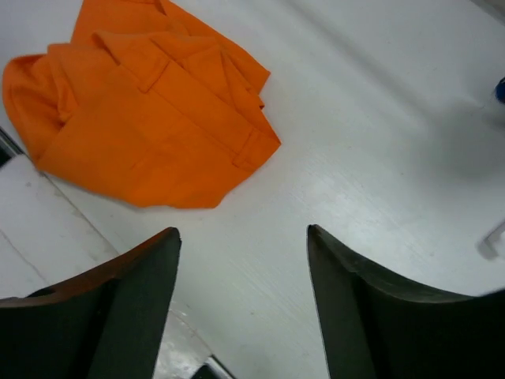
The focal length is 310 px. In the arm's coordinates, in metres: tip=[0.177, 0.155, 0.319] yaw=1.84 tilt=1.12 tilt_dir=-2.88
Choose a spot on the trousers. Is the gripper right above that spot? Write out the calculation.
Trousers: pixel (173, 136)
Spot straight below the gripper: (249, 257)
Error right in the picture ~ -0.092 m
Error up in the picture ~ 0.147 m
Picture right, in the arm's axes = (cos(yaw), sin(yaw)) = (cos(1.84), sin(1.84)) = (-0.266, 0.964)
Picture up, in the arm's axes = (-sin(yaw), cos(yaw)) = (-0.964, -0.266)
Move = error right * picture right + error up * picture up = -0.092 * (-0.266, 0.964) + 0.147 * (-0.964, -0.266) = (-0.117, -0.128) m
Target = tip + move = (0.177, 0.155) + (-0.117, -0.128) = (0.060, 0.027) m
Distance to move = sqrt((-0.117)**2 + (-0.128)**2) = 0.173 m
Lined up (within 0.02 m)? 0.173 >= 0.02, so no
